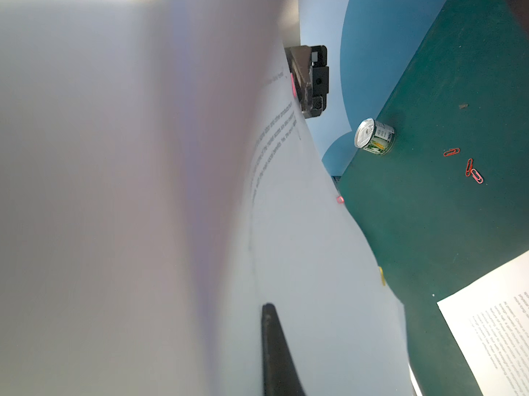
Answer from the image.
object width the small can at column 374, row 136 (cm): 9.2
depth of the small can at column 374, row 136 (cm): 59.5
